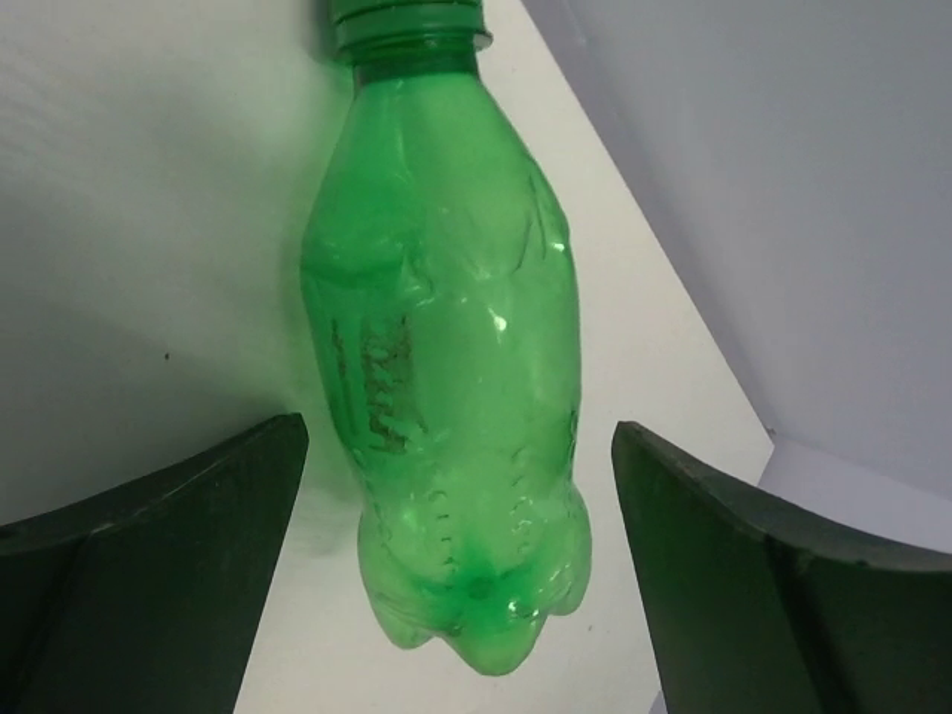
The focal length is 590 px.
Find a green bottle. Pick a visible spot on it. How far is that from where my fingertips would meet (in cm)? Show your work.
Where the fingertips would meet: pixel (453, 431), depth ≈ 14.9 cm
Green bottle: pixel (438, 271), depth ≈ 10.9 cm
Ahead = object depth - fingertip depth = 10.9 - 14.9 = -4.0 cm
Right of the fingertips ≈ -0.1 cm
Down from the fingertips ≈ -3.4 cm
Distance = sqrt(ahead^2 + right^2 + down^2) = sqrt((-4.0)^2 + (-0.1)^2 + (-3.4)^2) = 5.3 cm
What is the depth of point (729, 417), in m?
0.49
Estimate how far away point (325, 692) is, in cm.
20.2
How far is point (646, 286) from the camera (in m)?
0.28
